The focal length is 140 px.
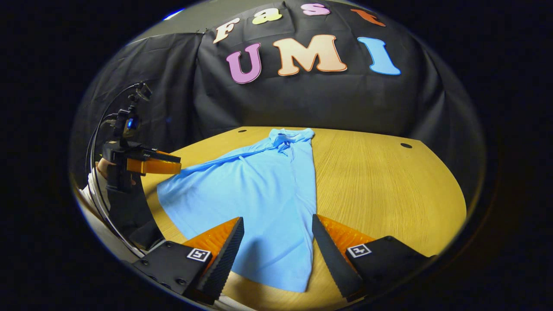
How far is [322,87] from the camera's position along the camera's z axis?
22.49 inches

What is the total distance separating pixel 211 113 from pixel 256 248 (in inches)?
41.19

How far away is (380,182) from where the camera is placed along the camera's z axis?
0.751ft

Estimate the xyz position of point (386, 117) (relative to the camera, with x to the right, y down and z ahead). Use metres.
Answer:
(0.526, -0.227, 0.486)

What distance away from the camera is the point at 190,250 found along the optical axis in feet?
0.198

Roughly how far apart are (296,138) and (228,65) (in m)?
0.770

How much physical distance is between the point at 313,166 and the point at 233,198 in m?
0.195

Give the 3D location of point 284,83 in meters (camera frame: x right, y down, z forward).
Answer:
(0.040, -0.464, 0.646)

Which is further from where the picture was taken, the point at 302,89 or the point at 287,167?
the point at 302,89

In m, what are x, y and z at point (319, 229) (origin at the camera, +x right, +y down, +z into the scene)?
(0.042, 0.078, 0.114)

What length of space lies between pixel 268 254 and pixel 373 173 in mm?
282

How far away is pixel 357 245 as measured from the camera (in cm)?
7.2

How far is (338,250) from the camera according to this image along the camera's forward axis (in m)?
0.071

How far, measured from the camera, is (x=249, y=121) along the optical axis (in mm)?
881

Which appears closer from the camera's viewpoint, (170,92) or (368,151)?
(368,151)

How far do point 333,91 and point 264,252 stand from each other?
71.7 centimetres

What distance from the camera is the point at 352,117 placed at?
0.580m

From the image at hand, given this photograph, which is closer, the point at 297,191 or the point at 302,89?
the point at 297,191

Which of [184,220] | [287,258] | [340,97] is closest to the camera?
[287,258]

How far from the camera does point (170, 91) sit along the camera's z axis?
644mm

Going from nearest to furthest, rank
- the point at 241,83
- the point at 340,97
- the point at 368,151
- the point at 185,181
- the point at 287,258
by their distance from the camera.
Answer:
the point at 287,258 < the point at 185,181 < the point at 368,151 < the point at 340,97 < the point at 241,83

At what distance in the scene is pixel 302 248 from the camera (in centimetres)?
13.7

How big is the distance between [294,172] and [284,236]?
0.173 metres
